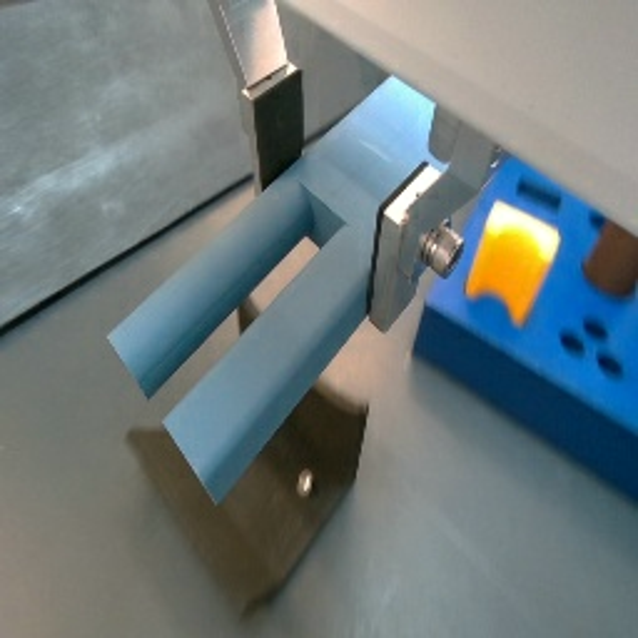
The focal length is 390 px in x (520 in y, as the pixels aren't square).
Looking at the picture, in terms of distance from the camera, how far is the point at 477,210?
387 mm

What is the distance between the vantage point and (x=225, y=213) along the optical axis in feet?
1.490

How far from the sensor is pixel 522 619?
243 mm

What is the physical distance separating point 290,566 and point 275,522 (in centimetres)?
2.4

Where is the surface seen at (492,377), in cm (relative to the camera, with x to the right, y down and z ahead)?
(14.5, 3.6, 31.2)

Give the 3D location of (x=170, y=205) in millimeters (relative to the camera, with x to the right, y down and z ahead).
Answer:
(-156, -94, 430)

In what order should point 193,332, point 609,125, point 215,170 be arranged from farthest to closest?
point 215,170 → point 193,332 → point 609,125

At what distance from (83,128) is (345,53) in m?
0.379

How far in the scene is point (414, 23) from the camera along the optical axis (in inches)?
2.83

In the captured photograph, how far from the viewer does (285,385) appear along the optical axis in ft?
0.372

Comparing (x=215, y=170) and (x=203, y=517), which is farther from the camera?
(x=215, y=170)

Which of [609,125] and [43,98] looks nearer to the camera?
[609,125]

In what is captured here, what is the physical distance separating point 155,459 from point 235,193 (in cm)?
28.8

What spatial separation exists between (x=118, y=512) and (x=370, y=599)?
17.8 centimetres

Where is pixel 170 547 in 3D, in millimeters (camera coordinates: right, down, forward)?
(-95, 115, 260)

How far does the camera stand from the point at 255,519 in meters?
0.264

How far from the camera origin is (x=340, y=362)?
346mm

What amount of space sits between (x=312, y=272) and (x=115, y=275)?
13.25 inches

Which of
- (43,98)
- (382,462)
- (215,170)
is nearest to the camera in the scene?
(382,462)

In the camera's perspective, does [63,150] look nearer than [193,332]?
No

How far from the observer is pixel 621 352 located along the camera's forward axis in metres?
0.295

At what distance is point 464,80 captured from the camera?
0.069 m

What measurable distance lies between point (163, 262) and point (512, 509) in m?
0.359
